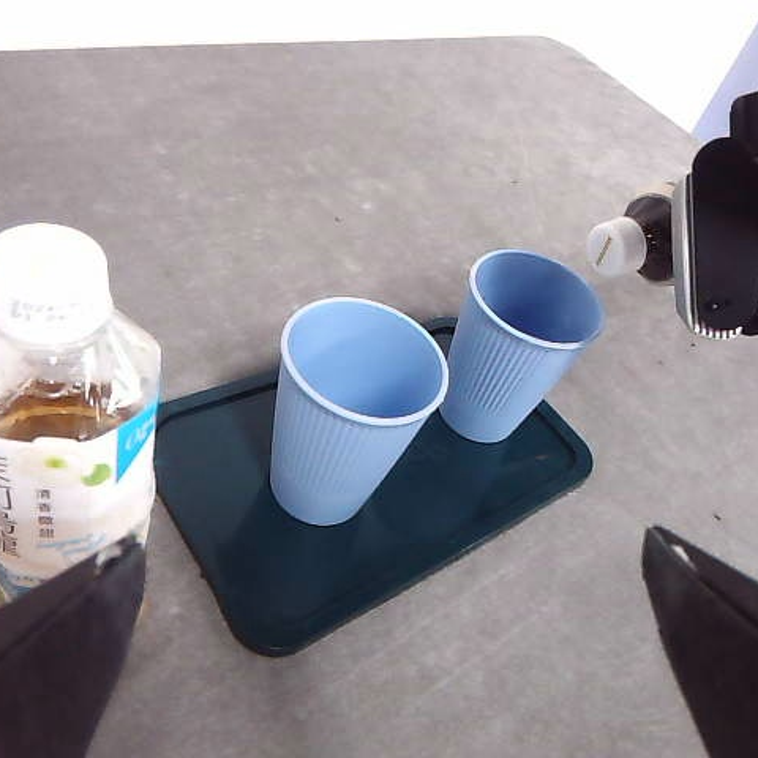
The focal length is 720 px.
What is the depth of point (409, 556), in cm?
40.2
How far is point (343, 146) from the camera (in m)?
0.690
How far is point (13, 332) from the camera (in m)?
0.189
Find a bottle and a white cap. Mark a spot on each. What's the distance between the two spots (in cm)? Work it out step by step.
Bottle: pixel (48, 378), depth ≈ 20.1 cm
White cap: pixel (41, 269), depth ≈ 18.6 cm
Gap across the image ≈ 2.9 cm
Depth gap = 20.1 − 18.6 = 1.5 cm
Straight-line distance = √(gap across the image² + depth gap²) = √(2.9² + 1.5²) = 3.3 cm
